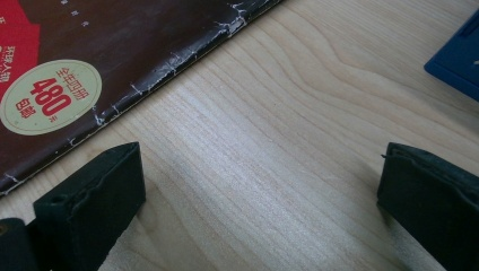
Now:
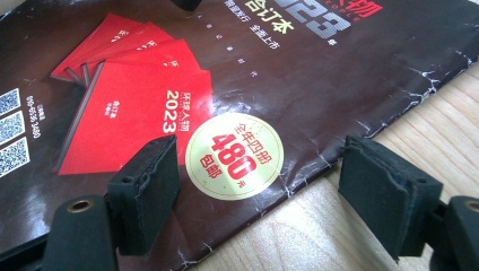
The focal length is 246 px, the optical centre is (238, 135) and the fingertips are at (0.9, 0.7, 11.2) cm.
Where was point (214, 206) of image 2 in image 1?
[22, 141]
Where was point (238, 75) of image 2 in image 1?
[70, 25]
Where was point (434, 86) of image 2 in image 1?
[241, 15]
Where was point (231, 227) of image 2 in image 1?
[37, 157]
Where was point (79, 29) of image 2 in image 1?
out of view
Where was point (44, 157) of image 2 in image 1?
out of view
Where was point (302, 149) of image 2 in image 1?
[118, 83]
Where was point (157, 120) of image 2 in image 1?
out of view
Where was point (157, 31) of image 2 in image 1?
out of view
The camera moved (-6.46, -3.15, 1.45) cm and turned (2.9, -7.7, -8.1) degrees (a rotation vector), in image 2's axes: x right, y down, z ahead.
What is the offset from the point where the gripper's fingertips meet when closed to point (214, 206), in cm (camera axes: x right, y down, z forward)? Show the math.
Match in image 1: (22, 141)
Lens distortion: small
Without the rotation = (22, 141) rotated by (-2.9, 7.7, 8.1) degrees = (75, 127)
Disparity in x = 75 - 214 = -139 px
Pixels from centre = 75 - 238 = -163 px
Depth = (focal length * move right - pixels from centre * move ahead) / disparity = (246 * (-6.46) - (-163) * 1.45) / (-139) = (-1589.16 - (-236.35)) / (-139) = -1352.81 / (-139) = 9.7 cm
Right of the camera = (x - centre x) * depth / focal length = (214 - 238) * 9.7 / 246 = -0.9 cm
Down from the camera = (y - centre y) * depth / focal length = (206 - 135) * 9.7 / 246 = 2.8 cm
Offset = (right, down, depth) - fingertips = (-0.9, 2.8, 9.7) - (0.9, 0.7, 11.2) = (-1.8, 2.1, -1.5) cm
If I closed now, would that point be between the fingertips? maybe
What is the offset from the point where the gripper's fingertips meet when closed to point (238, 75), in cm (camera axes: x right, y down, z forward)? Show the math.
Match in image 1: (70, 25)
Lens distortion: small
Without the rotation = (70, 25) rotated by (-2.9, 7.7, 8.1) degrees = (132, 29)
Disparity in x = 132 - 238 = -106 px
Pixels from centre = 132 - 238 = -106 px
Depth = (focal length * move right - pixels from centre * move ahead) / disparity = (246 * (-6.46) - (-106) * 1.45) / (-106) = (-1589.16 - (-153.7)) / (-106) = -1435.46 / (-106) = 13.5 cm
Right of the camera = (x - centre x) * depth / focal length = (238 - 238) * 13.5 / 246 = 0.0 cm
Down from the camera = (y - centre y) * depth / focal length = (75 - 135) * 13.5 / 246 = -3.3 cm
Offset = (right, down, depth) - fingertips = (0.0, -3.3, 13.5) - (0.9, 0.7, 11.2) = (-0.9, -4.0, 2.3) cm
If I closed now, would that point be between the fingertips? no
